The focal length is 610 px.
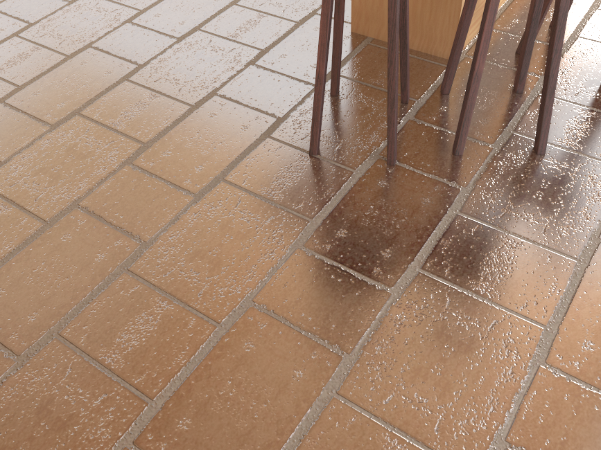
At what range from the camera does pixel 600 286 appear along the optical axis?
1.93 metres

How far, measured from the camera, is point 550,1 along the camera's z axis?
260 centimetres

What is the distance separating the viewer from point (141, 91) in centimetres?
276

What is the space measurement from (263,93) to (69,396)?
1.52m

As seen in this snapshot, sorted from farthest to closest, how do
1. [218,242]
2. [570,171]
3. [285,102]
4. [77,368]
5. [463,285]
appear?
[285,102] → [570,171] → [218,242] → [463,285] → [77,368]

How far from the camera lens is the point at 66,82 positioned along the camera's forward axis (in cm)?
283

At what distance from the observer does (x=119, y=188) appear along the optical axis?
2.32 meters

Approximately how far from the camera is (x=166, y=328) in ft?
6.18

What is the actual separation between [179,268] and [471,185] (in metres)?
1.08

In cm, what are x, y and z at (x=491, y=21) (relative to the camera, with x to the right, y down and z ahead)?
(63, -67, 203)

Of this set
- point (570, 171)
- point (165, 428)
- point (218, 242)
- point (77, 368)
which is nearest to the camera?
point (165, 428)

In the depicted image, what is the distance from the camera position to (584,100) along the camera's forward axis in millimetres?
2562

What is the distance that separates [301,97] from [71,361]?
4.79 ft

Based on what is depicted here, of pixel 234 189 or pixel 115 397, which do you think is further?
pixel 234 189

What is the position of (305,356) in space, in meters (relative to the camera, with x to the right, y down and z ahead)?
(0.01, 0.38, 1.80)

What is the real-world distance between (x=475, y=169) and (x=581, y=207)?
0.38 metres

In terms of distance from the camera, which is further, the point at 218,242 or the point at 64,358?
the point at 218,242

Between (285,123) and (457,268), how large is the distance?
970 millimetres

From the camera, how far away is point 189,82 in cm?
279

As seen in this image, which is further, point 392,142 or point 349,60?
point 349,60

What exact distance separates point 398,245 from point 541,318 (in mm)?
489

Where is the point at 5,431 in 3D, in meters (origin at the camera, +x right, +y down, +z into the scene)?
(-0.81, 0.57, 1.67)

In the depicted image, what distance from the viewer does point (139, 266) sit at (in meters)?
2.05
